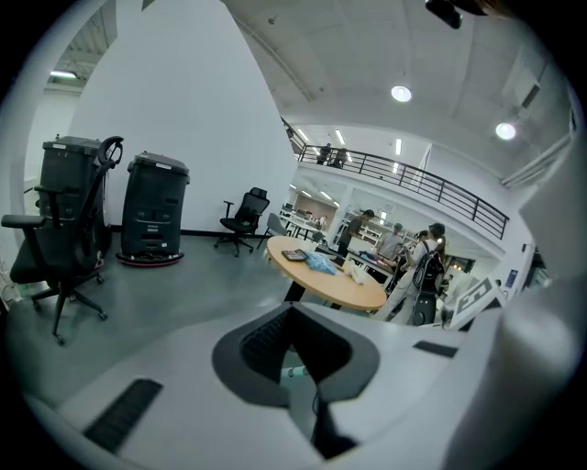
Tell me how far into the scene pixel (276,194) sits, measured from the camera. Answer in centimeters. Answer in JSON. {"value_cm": 328}
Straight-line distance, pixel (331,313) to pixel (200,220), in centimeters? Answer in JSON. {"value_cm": 250}
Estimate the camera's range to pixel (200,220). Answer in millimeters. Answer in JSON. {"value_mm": 2013}
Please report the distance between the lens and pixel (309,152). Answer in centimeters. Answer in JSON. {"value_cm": 537}
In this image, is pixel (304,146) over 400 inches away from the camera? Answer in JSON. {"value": false}
